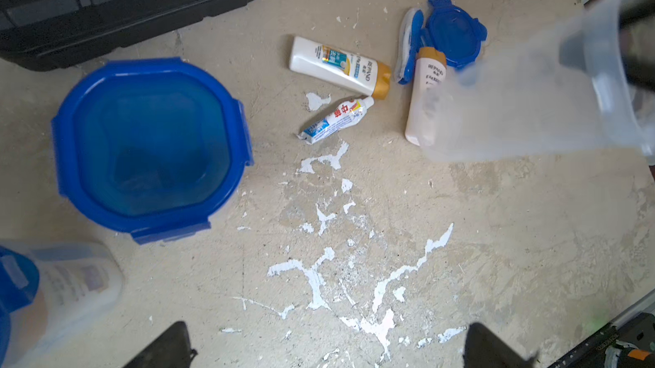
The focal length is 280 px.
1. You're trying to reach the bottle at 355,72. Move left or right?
right
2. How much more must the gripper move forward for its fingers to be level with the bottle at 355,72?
That'd be 27.4 cm.
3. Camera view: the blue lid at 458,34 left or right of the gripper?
It's right for the blue lid at 458,34.
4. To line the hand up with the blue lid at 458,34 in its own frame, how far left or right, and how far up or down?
It's 18.5 cm right and 8.5 cm up in the gripper's frame.
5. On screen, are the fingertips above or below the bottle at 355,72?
In the picture, the fingertips are below the bottle at 355,72.
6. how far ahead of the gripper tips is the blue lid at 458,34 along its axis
37.7 cm.
